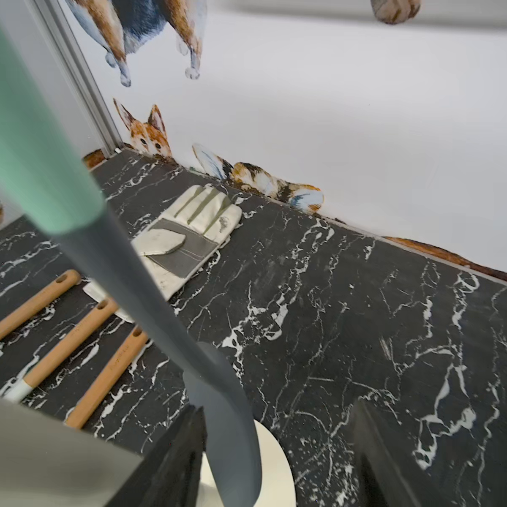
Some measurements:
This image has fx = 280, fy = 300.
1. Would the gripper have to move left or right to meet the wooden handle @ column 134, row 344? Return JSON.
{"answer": "left"}
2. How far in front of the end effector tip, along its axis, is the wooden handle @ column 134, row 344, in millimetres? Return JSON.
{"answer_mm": 190}
